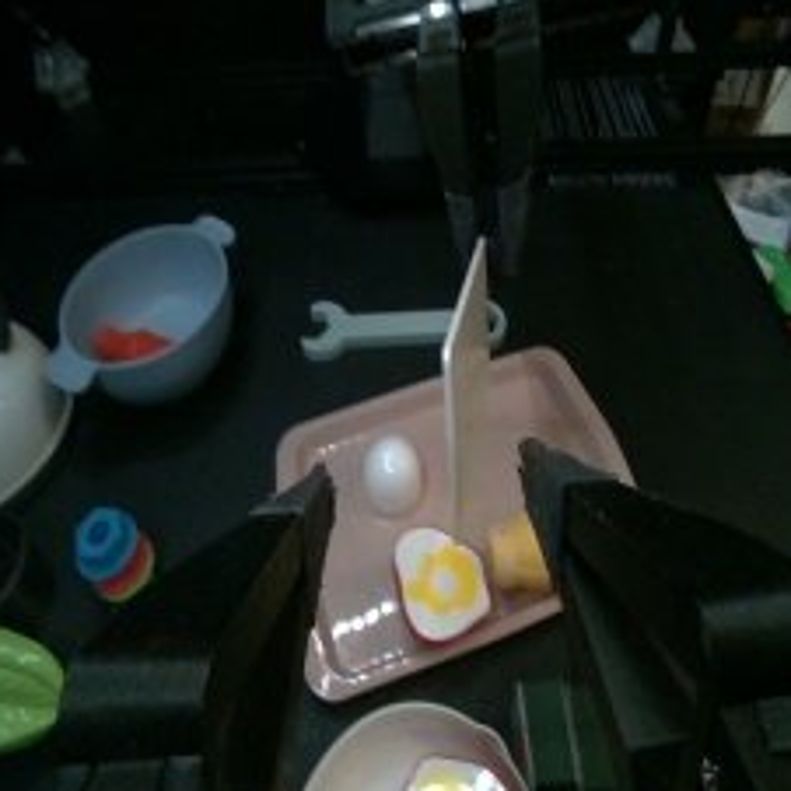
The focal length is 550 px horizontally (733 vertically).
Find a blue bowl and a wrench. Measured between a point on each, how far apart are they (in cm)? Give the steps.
Blue bowl: at (134, 292), depth ≈ 44.2 cm
Wrench: at (383, 327), depth ≈ 45.2 cm
Gap in the image plane ≈ 20.2 cm
Depth gap = 45.2 - 44.2 = 1.0 cm
Straight-line distance = sqrt(gap in the image plane^2 + depth gap^2) = sqrt(20.2^2 + 1.0^2) = 20.2 cm
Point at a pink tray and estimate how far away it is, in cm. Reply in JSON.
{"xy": [348, 614], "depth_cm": 33.2}
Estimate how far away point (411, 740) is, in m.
0.27
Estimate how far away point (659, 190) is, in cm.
56.3
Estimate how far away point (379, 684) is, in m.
0.30
